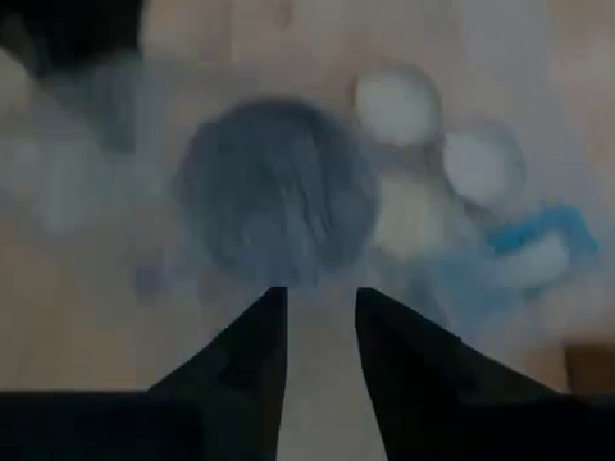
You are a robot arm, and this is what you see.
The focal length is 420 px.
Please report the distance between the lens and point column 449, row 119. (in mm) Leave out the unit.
308
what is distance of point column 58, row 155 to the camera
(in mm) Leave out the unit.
249
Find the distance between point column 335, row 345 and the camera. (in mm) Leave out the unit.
267
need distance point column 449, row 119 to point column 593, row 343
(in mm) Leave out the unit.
189
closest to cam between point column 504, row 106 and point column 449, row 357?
point column 449, row 357
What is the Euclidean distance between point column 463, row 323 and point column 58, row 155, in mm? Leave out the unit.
284
